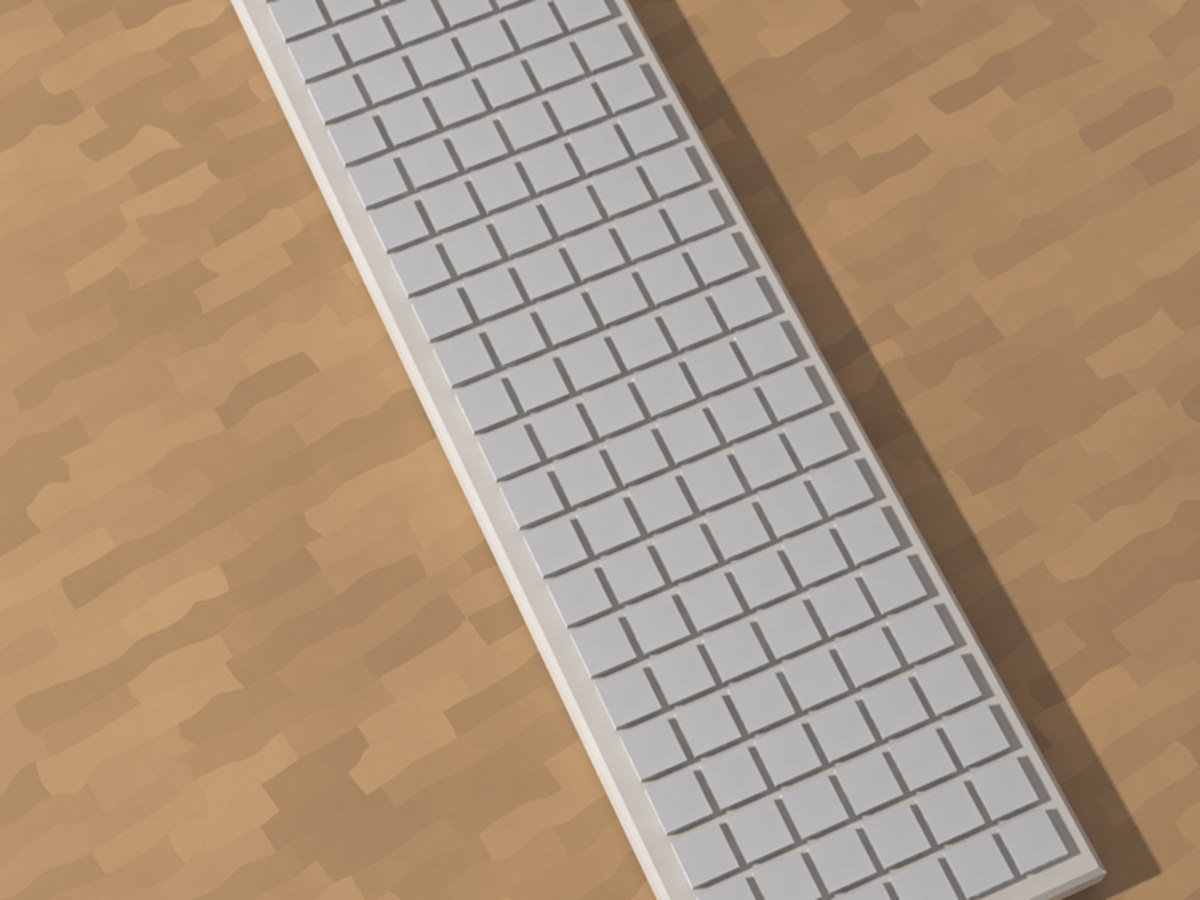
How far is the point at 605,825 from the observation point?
0.851 metres

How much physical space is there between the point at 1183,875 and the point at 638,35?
13.83 inches

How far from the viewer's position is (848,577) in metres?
0.869

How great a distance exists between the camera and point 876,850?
83.0 centimetres

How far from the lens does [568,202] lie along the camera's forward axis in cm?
92.9

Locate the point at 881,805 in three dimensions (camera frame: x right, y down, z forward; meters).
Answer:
(0.088, 0.112, 0.839)

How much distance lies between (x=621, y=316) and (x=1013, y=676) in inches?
7.03

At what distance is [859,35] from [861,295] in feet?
0.356

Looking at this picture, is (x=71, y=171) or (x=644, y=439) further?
(x=71, y=171)

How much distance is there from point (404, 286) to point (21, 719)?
0.634ft

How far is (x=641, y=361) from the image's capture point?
902 millimetres

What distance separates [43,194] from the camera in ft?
3.111

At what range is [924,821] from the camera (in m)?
0.837

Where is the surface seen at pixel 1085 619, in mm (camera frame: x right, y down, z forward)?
(160, 56, 882)

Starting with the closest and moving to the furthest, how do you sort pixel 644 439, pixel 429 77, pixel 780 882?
1. pixel 780 882
2. pixel 644 439
3. pixel 429 77

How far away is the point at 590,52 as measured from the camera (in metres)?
0.955

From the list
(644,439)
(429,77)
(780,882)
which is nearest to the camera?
(780,882)

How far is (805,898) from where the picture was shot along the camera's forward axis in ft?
2.702

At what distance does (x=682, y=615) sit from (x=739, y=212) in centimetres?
15.2

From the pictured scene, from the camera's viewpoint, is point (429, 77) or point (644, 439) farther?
point (429, 77)

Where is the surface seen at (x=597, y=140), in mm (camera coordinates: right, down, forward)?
(-1, -109, 940)

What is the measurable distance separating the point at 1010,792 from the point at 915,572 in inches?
3.16

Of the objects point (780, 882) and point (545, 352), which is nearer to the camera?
point (780, 882)
